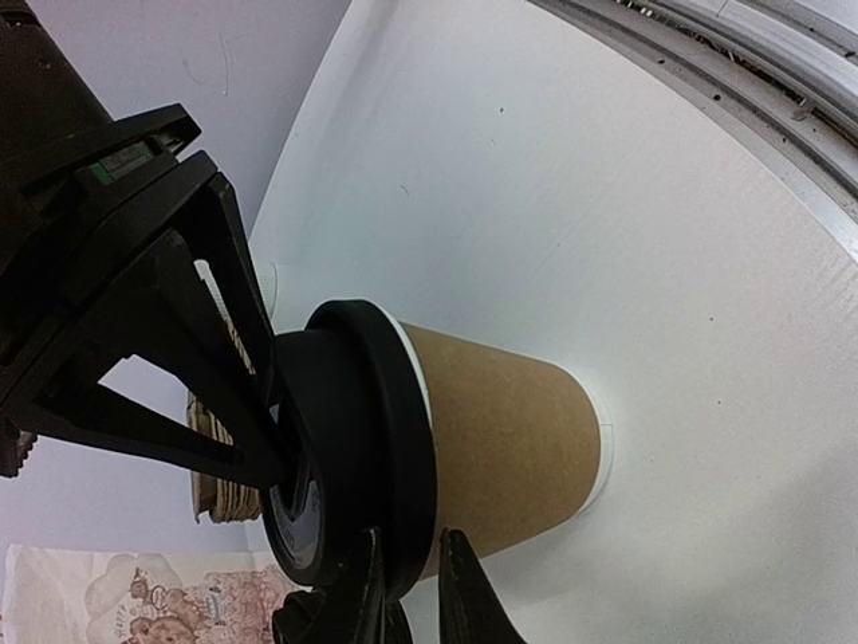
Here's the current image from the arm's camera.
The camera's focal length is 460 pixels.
| shift to point the jaws at the round black plastic lid at <362, 403> (mm; positive means right and up) | (-11, 30) |
| the takeout coffee at <503, 443> side relative to gripper (left/right) | right |
| the takeout coffee at <503, 443> along-axis offset from the gripper tips (mm) | 24 |
